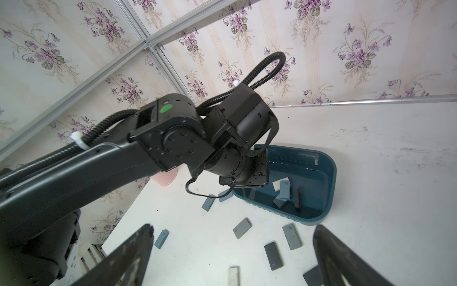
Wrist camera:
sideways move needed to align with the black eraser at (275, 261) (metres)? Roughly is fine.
right: 0.09
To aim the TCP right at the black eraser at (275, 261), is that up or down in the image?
down
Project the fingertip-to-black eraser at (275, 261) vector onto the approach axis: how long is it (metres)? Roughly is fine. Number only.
0.14
